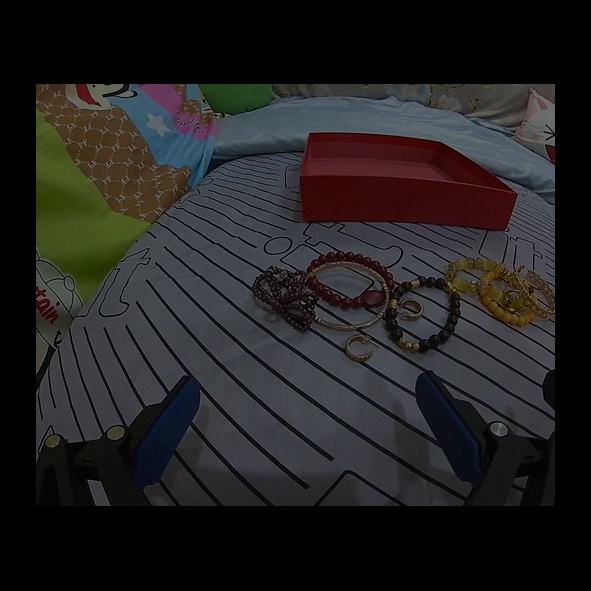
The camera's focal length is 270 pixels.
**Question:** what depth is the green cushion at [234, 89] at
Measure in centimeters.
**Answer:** 78.3 cm, roughly.

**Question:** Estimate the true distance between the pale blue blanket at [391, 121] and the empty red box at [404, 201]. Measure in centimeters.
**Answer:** Roughly 52.3 cm.

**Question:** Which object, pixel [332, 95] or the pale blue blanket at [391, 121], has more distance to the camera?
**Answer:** It's pixel [332, 95].

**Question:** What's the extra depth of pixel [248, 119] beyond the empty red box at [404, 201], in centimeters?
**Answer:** About 43.1 cm further away.

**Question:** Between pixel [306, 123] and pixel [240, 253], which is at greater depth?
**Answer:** Pixel [306, 123].

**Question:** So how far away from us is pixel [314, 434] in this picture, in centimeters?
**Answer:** 11.9 cm.

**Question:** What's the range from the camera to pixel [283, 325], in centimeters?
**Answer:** 17.2 cm, roughly.

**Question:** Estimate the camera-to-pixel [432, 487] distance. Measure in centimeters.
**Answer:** About 8.9 cm from the camera.

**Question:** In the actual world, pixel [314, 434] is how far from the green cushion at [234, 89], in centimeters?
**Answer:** About 112.3 cm.

